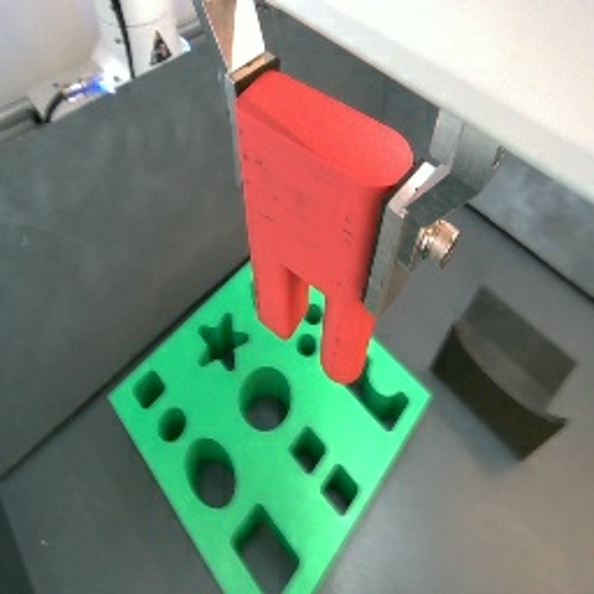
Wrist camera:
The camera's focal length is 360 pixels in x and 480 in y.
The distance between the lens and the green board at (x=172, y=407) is 0.37 m.
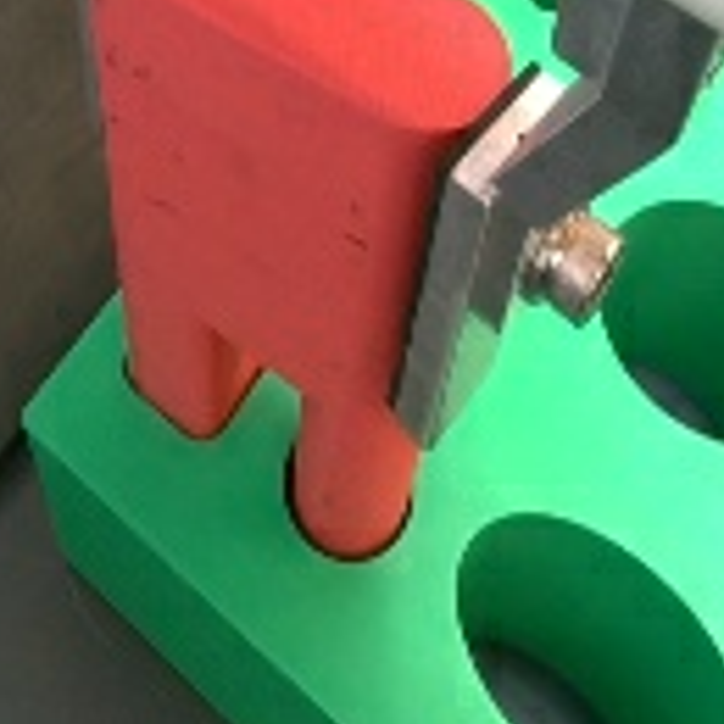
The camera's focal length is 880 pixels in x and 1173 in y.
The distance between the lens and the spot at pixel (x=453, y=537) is 0.18 m.
